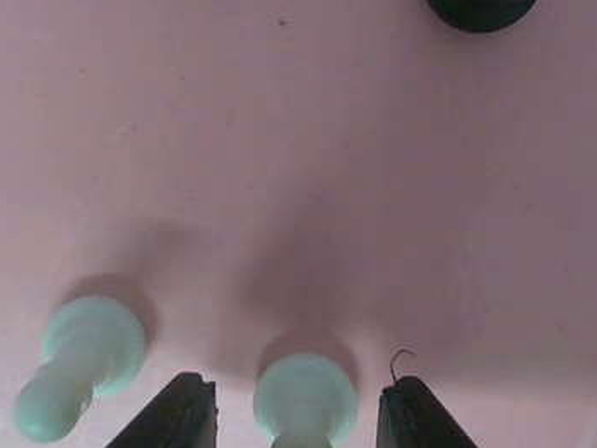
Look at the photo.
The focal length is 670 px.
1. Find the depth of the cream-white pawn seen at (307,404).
Roughly 0.099 m
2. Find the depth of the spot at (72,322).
Roughly 0.101 m
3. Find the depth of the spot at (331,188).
Roughly 0.098 m
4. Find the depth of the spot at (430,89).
Roughly 0.093 m
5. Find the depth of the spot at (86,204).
Roughly 0.100 m
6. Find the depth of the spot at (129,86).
Roughly 0.095 m
